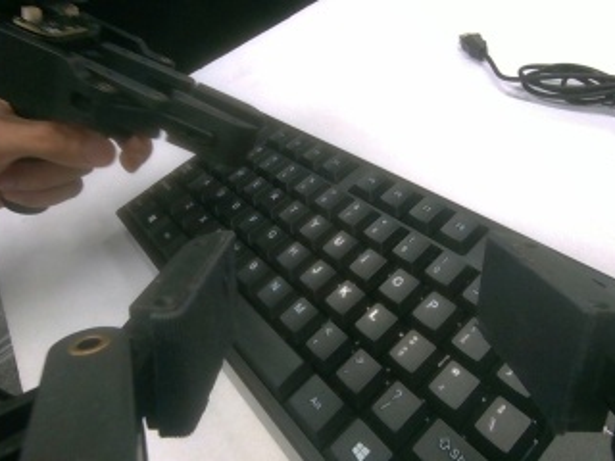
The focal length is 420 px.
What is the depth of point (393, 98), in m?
0.321
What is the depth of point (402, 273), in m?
0.181
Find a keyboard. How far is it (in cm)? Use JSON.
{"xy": [375, 375], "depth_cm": 15.5}
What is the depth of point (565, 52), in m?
0.304
